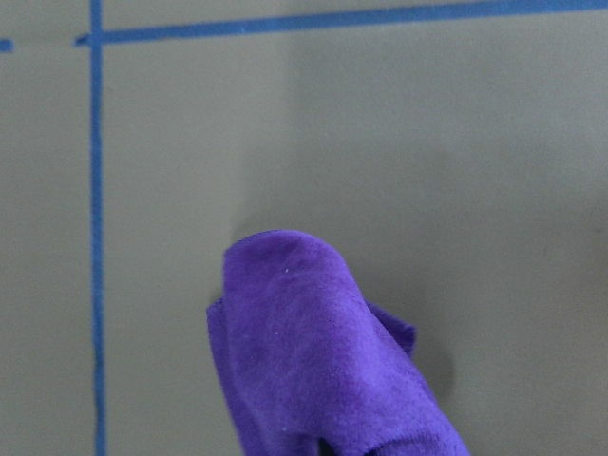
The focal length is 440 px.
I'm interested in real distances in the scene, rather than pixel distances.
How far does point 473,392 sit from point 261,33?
26.9 centimetres

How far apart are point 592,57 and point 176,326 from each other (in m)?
0.316

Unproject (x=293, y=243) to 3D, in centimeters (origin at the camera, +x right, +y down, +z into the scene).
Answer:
(-0.8, 1.1, 28.3)

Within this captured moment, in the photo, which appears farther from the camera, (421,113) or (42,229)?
(42,229)

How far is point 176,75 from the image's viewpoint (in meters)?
0.303

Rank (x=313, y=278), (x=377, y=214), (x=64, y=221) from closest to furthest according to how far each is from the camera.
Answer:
(x=313, y=278)
(x=377, y=214)
(x=64, y=221)

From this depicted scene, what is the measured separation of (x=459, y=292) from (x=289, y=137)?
148mm

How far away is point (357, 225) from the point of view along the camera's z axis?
285 millimetres

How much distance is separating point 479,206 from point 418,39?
0.112 meters

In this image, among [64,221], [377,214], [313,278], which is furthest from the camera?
[64,221]

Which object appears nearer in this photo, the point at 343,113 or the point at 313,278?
the point at 313,278

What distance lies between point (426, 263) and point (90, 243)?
23.4cm

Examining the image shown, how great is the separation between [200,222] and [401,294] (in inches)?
5.62

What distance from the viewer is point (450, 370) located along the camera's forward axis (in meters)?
0.276

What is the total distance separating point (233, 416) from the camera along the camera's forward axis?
0.288m

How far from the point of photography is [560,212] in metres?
0.266

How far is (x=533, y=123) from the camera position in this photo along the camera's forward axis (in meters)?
0.267

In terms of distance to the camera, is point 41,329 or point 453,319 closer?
point 453,319

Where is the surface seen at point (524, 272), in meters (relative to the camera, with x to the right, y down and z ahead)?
(0.135, 0.028, 0.270)

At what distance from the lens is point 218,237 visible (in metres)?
0.300

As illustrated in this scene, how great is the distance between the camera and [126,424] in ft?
1.033

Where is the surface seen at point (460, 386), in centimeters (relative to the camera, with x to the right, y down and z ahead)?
(9.7, 10.0, 27.5)

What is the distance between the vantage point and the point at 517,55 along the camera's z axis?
0.877ft
